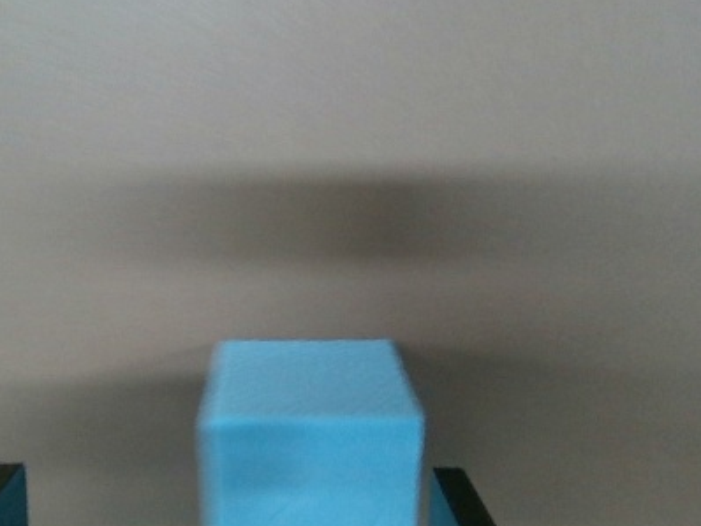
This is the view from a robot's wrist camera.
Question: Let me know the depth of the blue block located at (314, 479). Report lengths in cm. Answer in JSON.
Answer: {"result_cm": 17.5}

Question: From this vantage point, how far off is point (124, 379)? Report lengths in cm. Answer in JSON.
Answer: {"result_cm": 23.2}

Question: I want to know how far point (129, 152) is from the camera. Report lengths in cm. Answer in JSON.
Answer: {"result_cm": 21.2}

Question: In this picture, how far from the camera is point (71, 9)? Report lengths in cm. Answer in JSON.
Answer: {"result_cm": 19.9}

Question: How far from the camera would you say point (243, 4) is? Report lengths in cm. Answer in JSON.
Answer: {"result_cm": 20.5}

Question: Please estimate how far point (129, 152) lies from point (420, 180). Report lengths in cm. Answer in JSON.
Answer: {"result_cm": 9.5}

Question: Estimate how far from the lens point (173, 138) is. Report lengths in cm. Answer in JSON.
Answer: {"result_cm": 21.3}

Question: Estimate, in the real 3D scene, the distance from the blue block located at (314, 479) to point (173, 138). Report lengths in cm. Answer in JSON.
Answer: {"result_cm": 11.2}

